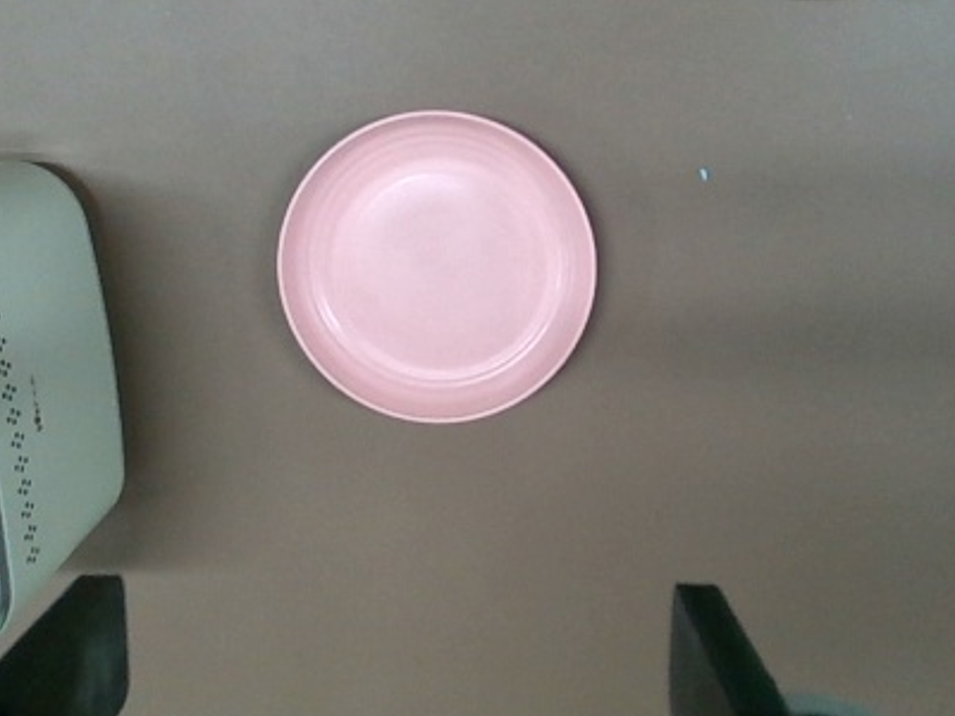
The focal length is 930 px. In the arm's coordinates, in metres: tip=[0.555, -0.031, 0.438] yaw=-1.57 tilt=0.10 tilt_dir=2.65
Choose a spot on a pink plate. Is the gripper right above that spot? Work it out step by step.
Pink plate: at (435, 263)
Going straight down, the gripper lands at: (474, 263)
Offset right in the image: about -0.026 m
Offset up in the image: about 0.000 m
Image right, in the arm's axes = (cos(yaw), sin(yaw)) = (cos(-1.57), sin(-1.57)) = (0.001, -1.000)
Image up, in the arm's axes = (-sin(yaw), cos(yaw)) = (1.000, 0.001)
Move = offset right * image right + offset up * image up = -0.026 * (0.001, -1.000) + 0.000 * (1.000, 0.001) = (0.000, 0.026) m
Target = tip + move = (0.555, -0.031) + (0.000, 0.026) = (0.555, -0.005) m
Distance to move = sqrt(0.000^2 + 0.026^2) = 0.026 m
Lined up (within 0.02 m)? 0.026 >= 0.02, so no
